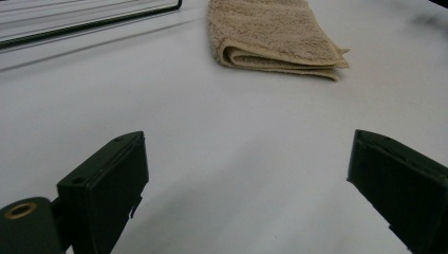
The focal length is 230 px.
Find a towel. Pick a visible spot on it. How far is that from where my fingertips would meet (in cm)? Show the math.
Where the fingertips would meet: pixel (245, 140), depth: about 11.2 cm
Towel: pixel (267, 37), depth: about 21.4 cm
Forward = object depth - fingertip depth = 21.4 - 11.2 = 10.2 cm
Right of the fingertips: about 3.1 cm
Down from the fingertips: about -9.0 cm
Straight-line distance = sqrt(forward^2 + right^2 + down^2) = sqrt(10.2^2 + 3.1^2 + (-9.0)^2) = 14.0 cm
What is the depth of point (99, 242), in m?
0.061
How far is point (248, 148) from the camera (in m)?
0.153
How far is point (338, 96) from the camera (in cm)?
20.7
